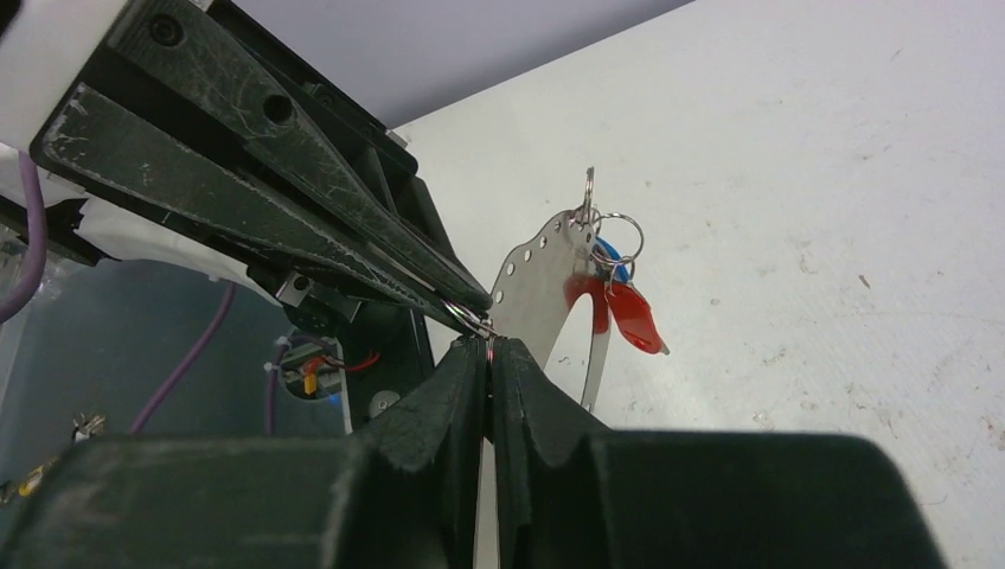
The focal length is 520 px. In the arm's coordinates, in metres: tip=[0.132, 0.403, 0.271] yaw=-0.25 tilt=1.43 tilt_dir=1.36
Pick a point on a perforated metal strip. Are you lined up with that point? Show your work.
Perforated metal strip: pixel (538, 279)
Where the gripper would land if lowered vertically: (488, 346)
Error right in the image ≈ 0.014 m
Error up in the image ≈ 0.026 m
Image right, in the arm's axes = (cos(yaw), sin(yaw)) = (cos(-0.25), sin(-0.25)) = (0.969, -0.247)
Image up, in the arm's axes = (-sin(yaw), cos(yaw)) = (0.247, 0.969)
Move = error right × image right + error up × image up = 0.014 × (0.969, -0.247) + 0.026 × (0.247, 0.969) = (0.020, 0.022) m
Goal = tip + move = (0.132, 0.403) + (0.020, 0.022) = (0.152, 0.425) m
Length of the move = √(0.020² + 0.022²) = 0.030 m
Lined up (within 0.02 m)? 0.030 ≥ 0.02, so no
